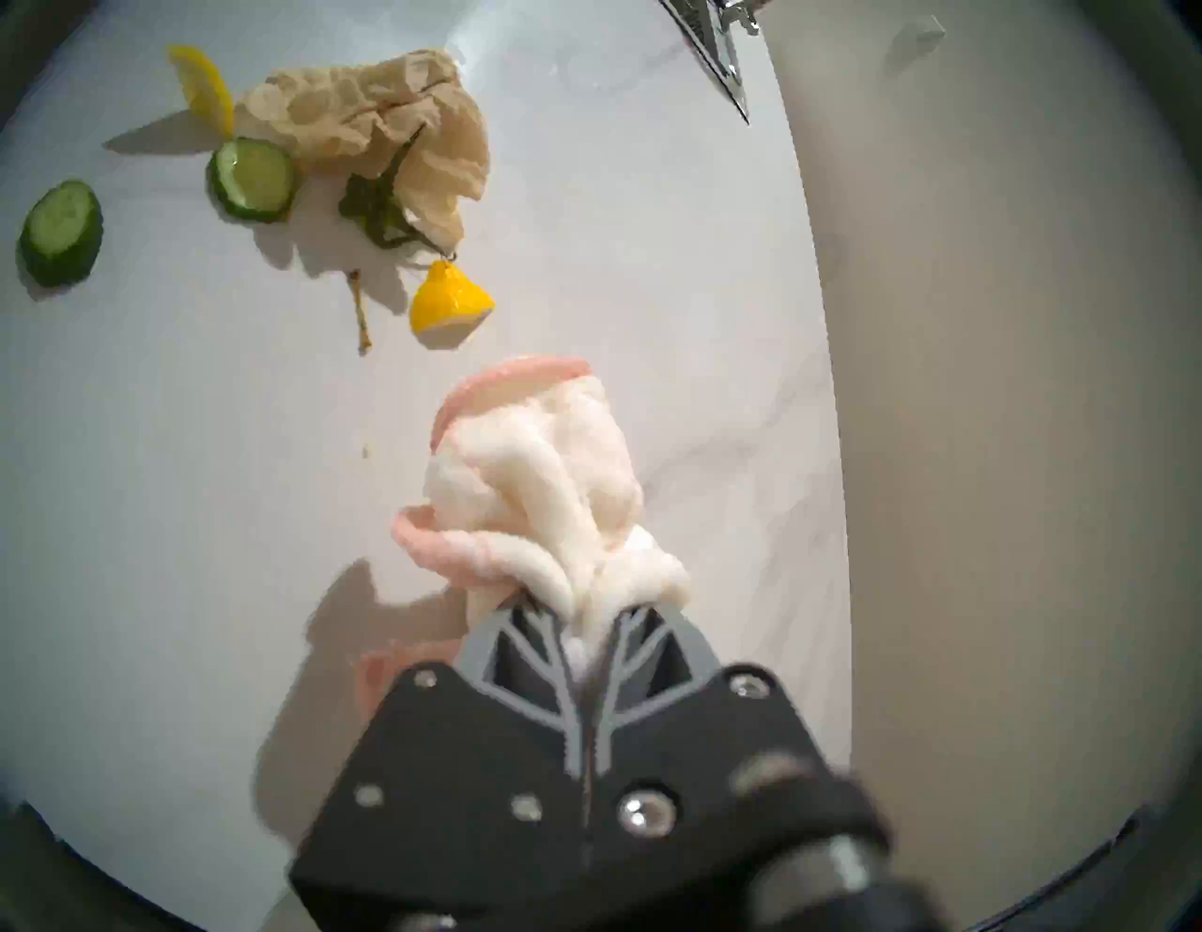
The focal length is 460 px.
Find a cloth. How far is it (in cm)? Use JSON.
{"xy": [532, 486], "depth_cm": 9.9}
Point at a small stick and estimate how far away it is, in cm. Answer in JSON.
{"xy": [352, 276], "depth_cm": 14.8}
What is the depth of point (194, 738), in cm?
9.5
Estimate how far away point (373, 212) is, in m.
0.149
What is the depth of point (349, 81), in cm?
12.4
